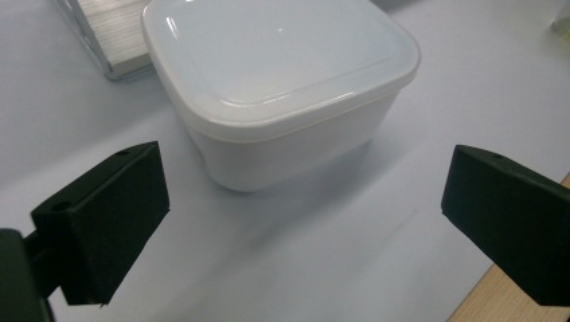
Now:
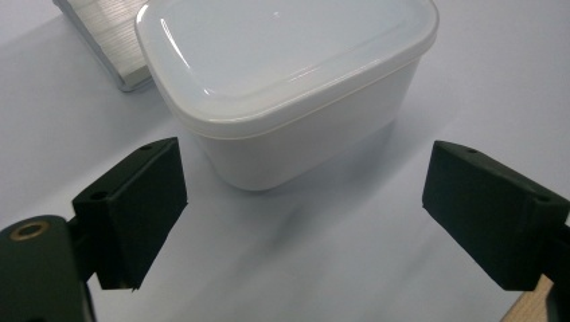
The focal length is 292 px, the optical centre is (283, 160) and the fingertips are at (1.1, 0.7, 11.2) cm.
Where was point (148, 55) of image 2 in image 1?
[156, 52]
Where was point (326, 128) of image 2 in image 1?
[314, 140]
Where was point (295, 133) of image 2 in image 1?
[287, 142]
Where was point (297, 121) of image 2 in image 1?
[292, 132]
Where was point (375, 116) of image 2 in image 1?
[356, 134]
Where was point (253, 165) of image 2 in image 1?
[245, 167]
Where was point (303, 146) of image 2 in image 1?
[292, 155]
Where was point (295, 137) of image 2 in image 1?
[287, 146]
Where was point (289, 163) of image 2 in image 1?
[278, 168]
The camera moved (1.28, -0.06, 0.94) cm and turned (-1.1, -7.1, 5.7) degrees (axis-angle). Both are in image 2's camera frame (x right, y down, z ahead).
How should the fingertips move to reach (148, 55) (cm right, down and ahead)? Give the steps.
In image 1: (156, 52)
Lens distortion: small
Without the rotation = (156, 52) rotated by (1.1, 7.1, -5.7) degrees = (187, 62)
Parallax in x = 187 − 148 = 39 px
Pixels from centre = 187 − 283 = -96 px
Depth = (focal length × move right − pixels from centre × move ahead) ÷ parallax = (292 × 1.28 − (-96) × 0.94) ÷ 39 = (373.76 − (-90.24)) ÷ 39 = 464 ÷ 39 = 11.9 cm
Right of the camera = (x − centre x) × depth ÷ focal length = (148 − 283) × 11.9 ÷ 292 = -5.5 cm
Down from the camera = (y − centre y) × depth ÷ focal length = (55 − 160) × 11.9 ÷ 292 = -4.3 cm
From the fingertips = (right, down, depth) − fingertips = (-5.5, -4.3, 11.9) − (1.1, 0.7, 11.2) = (-6.6, -5.0, 0.7) cm
Between the fingers? no
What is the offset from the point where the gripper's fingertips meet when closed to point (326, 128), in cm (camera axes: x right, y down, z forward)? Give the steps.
In image 1: (314, 140)
Lens distortion: small
Without the rotation = (314, 140) rotated by (1.1, 7.1, -5.7) degrees = (349, 129)
Parallax in x = 349 − 326 = 23 px
Pixels from centre = 349 − 283 = 66 px
Depth = (focal length × move right − pixels from centre × move ahead) ÷ parallax = (292 × 1.28 − 66 × 0.94) ÷ 23 = (373.76 − 62.04) ÷ 23 = 311.72 ÷ 23 = 13.6 cm
Right of the camera = (x − centre x) × depth ÷ focal length = (326 − 283) × 13.6 ÷ 292 = 2.0 cm
Down from the camera = (y − centre y) × depth ÷ focal length = (128 − 160) × 13.6 ÷ 292 = -1.5 cm
From the fingertips = (right, down, depth) − fingertips = (2.0, -1.5, 13.6) − (1.1, 0.7, 11.2) = (0.9, -2.2, 2.4) cm
Between the fingers? no
